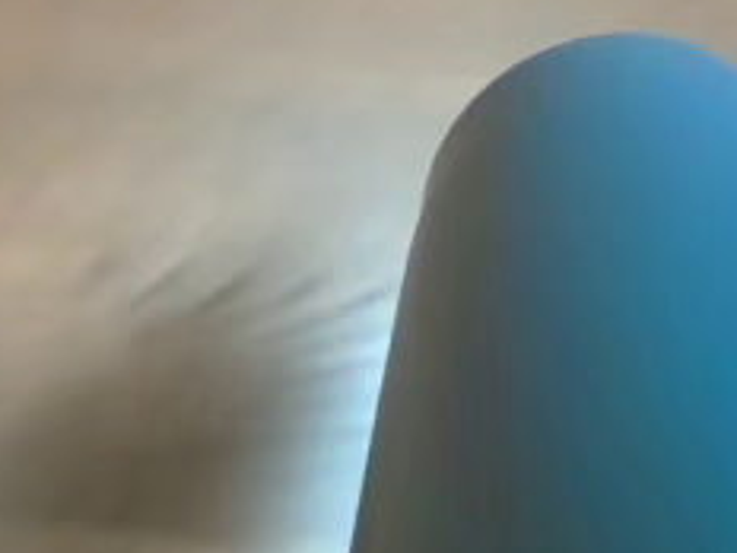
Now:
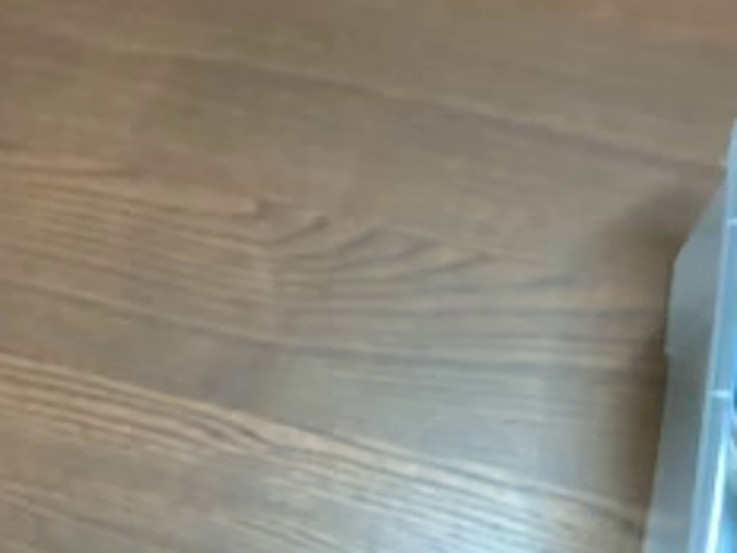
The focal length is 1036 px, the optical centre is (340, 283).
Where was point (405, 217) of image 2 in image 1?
[277, 252]
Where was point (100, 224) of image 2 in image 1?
out of view
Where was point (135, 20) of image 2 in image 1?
out of view
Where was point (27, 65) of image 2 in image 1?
out of view
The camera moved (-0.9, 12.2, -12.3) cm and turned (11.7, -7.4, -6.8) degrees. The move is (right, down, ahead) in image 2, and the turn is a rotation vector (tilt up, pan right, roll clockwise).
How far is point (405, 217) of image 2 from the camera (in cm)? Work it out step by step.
Same point in image 1: (277, 252)
Lens distortion: small
Without the rotation = (277, 252) rotated by (-11.7, 7.4, 6.8) degrees = (403, 466)
Shift in y = 466 − 217 = 249 px
Pixels from centre = 466 − 283 = 183 px
Depth = (focal length × move down − pixels from centre × move ahead) / shift = (1036 × 12.2 − 183 × (-12.3)) / 249 = (12639.2 − (-2250.9)) / 249 = 14890.1 / 249 = 59.8 cm
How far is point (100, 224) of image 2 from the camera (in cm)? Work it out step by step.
Same point in image 1: out of view, so can't triangulate
Estimated depth ≈ 58.9 cm
